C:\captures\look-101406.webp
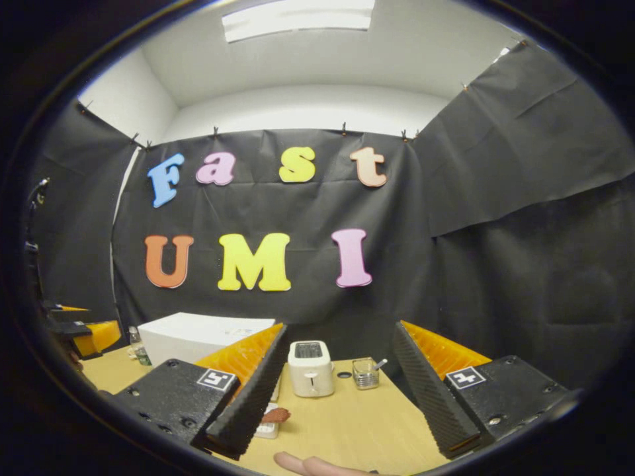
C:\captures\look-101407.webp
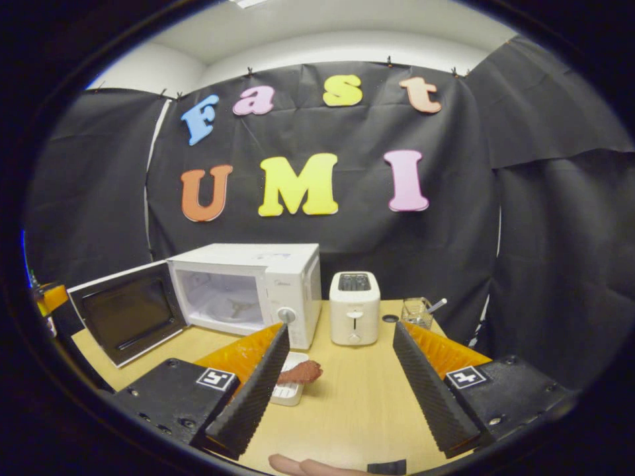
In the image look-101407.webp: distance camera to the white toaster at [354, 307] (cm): 46
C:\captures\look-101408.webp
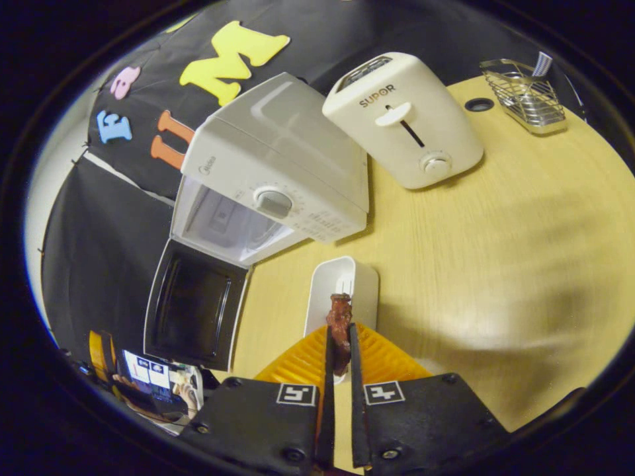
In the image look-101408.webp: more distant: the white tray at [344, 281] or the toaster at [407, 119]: white tray
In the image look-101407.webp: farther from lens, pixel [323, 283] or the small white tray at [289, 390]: pixel [323, 283]
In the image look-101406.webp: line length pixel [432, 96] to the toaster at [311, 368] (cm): 326
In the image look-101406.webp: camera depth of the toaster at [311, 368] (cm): 49
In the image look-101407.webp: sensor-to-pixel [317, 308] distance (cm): 62
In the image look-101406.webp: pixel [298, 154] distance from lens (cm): 112
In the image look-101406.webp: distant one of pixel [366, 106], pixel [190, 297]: pixel [366, 106]
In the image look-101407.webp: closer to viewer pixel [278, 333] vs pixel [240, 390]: pixel [240, 390]
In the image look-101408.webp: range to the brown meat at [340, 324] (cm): 13
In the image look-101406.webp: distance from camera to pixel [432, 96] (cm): 188
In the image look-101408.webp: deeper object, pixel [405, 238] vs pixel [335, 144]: pixel [335, 144]
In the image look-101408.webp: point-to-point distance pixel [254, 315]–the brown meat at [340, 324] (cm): 39
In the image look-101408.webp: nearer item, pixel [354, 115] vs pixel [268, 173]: pixel [354, 115]
